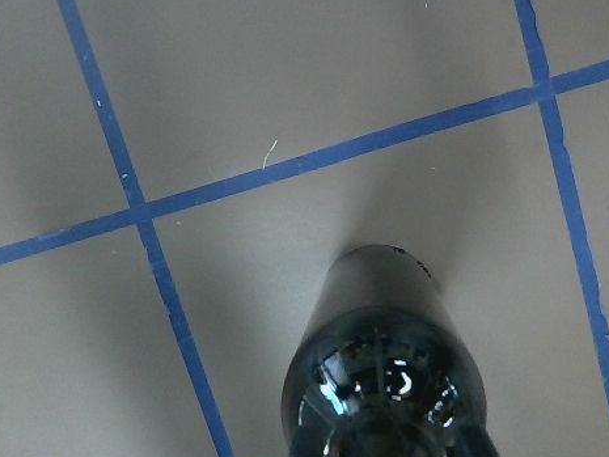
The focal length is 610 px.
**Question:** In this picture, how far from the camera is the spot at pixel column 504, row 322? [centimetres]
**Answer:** The spot at pixel column 504, row 322 has a depth from the camera of 35.1 centimetres.

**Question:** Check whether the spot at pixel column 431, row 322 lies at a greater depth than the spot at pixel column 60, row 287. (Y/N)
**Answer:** N

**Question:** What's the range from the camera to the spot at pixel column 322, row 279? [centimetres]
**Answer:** Measured from the camera, the spot at pixel column 322, row 279 is 35.9 centimetres away.

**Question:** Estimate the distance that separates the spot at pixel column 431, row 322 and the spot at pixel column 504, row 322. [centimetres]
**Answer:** Taking depth into account, the spot at pixel column 431, row 322 and the spot at pixel column 504, row 322 are 16.0 centimetres apart.

